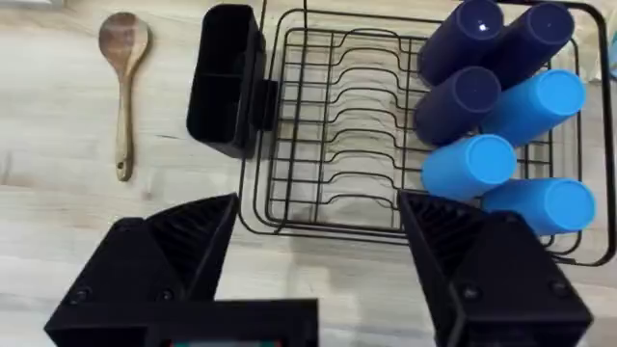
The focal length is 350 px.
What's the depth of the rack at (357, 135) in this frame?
50.2 cm
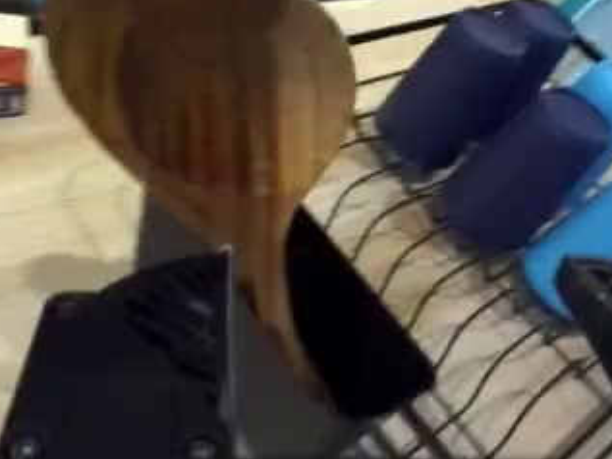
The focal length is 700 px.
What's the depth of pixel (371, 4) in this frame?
74.1 cm
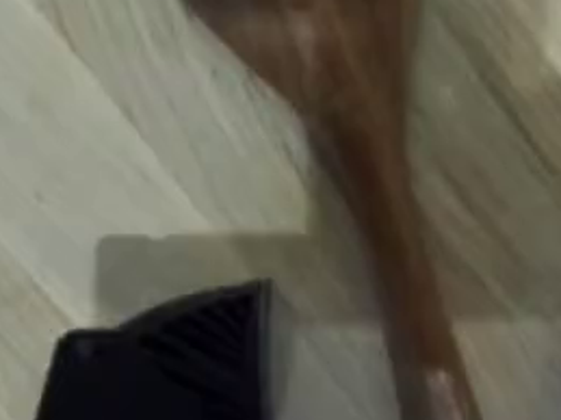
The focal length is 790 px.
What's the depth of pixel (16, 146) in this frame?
19.3 cm
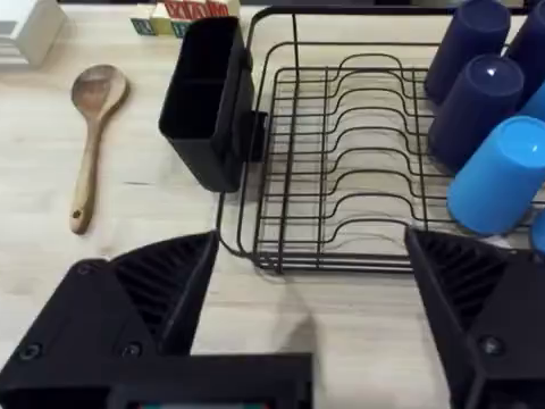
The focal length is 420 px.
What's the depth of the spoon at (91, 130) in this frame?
53.7 cm
